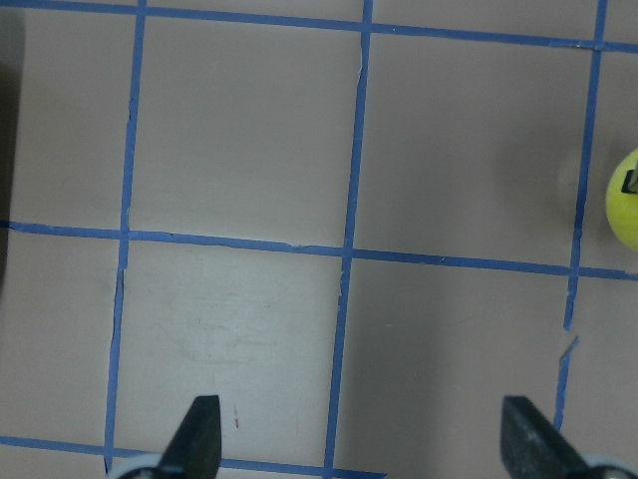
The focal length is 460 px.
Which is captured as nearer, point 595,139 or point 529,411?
point 529,411

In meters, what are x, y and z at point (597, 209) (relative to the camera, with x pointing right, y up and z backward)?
(0.292, 0.034, -0.488)

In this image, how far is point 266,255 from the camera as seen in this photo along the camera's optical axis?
49.6 centimetres

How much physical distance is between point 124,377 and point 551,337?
1.517 feet

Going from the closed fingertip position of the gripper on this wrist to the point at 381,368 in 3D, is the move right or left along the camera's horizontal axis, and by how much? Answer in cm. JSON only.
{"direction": "right", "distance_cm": 5.2}

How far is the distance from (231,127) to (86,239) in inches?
7.80

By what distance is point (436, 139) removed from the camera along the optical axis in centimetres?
49.0

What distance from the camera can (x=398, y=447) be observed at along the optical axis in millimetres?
499

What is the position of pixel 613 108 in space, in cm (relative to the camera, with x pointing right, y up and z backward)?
(30.8, 14.0, -48.5)

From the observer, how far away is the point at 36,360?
503 millimetres

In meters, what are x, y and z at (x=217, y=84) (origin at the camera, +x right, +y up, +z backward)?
(-0.110, 0.167, -0.492)

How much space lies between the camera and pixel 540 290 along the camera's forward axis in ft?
1.614

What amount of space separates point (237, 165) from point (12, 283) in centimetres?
27.7

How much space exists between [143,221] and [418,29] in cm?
35.6

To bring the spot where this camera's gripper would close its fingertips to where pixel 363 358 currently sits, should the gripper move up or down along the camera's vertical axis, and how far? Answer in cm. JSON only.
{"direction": "down", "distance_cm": 6.9}

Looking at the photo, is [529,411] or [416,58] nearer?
[529,411]

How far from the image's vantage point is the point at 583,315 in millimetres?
492

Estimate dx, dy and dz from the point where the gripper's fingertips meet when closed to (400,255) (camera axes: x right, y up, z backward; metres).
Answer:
(0.072, 0.042, -0.334)

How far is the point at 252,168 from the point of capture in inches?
19.44

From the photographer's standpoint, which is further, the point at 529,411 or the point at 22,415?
the point at 22,415

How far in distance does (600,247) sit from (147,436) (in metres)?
0.528

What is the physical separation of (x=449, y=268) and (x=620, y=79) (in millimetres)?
268

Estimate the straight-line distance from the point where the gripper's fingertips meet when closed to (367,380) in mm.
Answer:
352

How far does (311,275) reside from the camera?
19.53 inches

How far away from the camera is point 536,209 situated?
1.606ft
